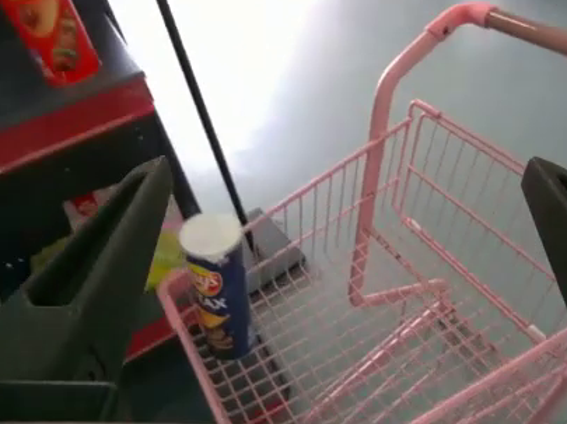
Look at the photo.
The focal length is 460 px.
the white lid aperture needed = 2.6 inches
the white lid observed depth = 19.8 inches
